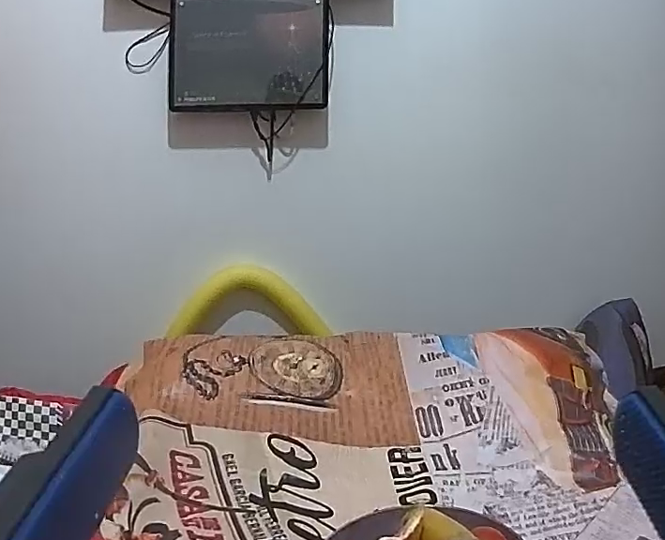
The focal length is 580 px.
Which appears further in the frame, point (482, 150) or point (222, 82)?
point (482, 150)

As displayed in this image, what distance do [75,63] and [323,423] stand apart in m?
1.163

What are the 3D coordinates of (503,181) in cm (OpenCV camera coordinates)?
(48.3, -24.9, 156.8)

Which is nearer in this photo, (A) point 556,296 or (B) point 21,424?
(B) point 21,424

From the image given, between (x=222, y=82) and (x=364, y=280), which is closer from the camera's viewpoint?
(x=222, y=82)

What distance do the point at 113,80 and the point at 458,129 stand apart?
0.932 metres

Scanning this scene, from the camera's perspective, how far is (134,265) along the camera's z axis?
1.492m

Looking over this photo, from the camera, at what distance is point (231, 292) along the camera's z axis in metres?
1.522

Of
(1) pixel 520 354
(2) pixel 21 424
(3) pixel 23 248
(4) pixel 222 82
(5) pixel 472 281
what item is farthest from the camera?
(5) pixel 472 281

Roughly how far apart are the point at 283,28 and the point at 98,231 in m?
0.714

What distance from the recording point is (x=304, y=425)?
0.693m

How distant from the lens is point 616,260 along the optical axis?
169.0 centimetres

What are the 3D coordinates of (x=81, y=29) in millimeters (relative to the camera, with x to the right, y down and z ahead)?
(-669, -611, 1308)

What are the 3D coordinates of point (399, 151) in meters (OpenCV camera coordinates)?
(0.176, -0.316, 1.506)

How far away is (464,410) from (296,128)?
0.955m

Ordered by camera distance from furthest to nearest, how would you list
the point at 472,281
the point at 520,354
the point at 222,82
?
the point at 472,281, the point at 222,82, the point at 520,354

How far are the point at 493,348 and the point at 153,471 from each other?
504 millimetres

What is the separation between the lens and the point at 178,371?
727mm

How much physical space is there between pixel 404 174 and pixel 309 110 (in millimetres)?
310

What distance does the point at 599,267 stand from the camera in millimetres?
1688

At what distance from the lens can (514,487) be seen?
58.9 cm

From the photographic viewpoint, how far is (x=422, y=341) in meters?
0.854

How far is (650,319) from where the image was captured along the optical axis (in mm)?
1779
